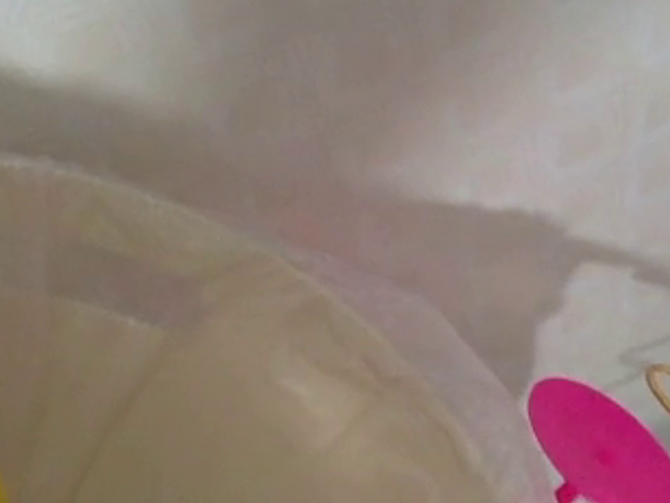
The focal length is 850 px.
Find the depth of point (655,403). Point (655,403) sits about 611 millimeters away.
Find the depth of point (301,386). Point (301,386) sits about 338 millimeters away.
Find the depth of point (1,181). Point (1,181) sits about 291 millimeters away.
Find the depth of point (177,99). Point (177,99) sits about 324 millimeters away.
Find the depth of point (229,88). Point (229,88) sits about 327 millimeters away.
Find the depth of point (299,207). Point (299,207) sits about 379 millimeters away.
